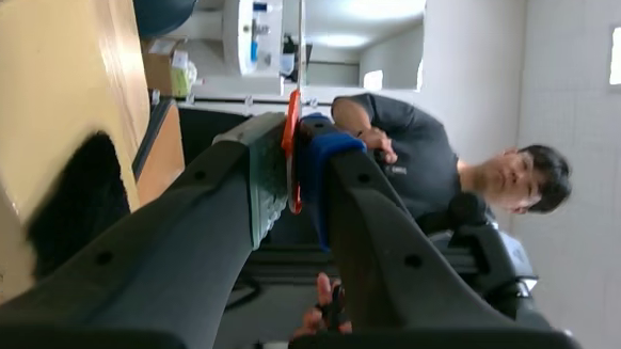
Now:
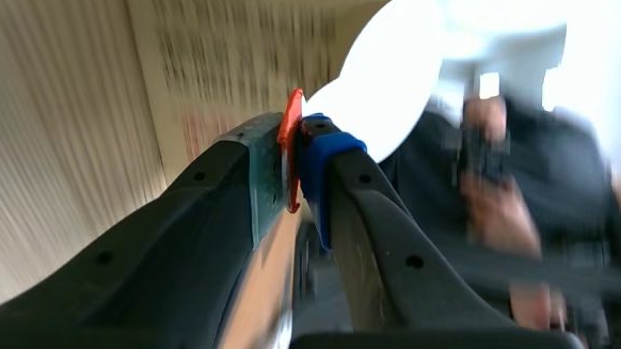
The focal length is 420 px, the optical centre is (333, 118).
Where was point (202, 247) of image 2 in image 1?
on the gripper
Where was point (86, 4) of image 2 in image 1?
out of view
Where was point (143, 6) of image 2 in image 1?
out of view
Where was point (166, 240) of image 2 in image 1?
on the gripper
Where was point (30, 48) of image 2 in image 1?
out of view
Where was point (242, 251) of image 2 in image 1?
on the gripper
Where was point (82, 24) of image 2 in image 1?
out of view
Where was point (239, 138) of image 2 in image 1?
on the gripper
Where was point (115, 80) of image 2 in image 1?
out of view
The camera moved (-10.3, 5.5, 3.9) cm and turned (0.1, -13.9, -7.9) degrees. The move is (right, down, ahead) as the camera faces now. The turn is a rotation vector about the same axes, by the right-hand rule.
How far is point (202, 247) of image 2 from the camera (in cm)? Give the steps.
In image 1: it moves with the camera, so can't triangulate
Estimated depth ≈ 7.8 cm
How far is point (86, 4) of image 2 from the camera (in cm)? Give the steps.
In image 1: out of view, so can't triangulate
Estimated depth ≈ 15.1 cm
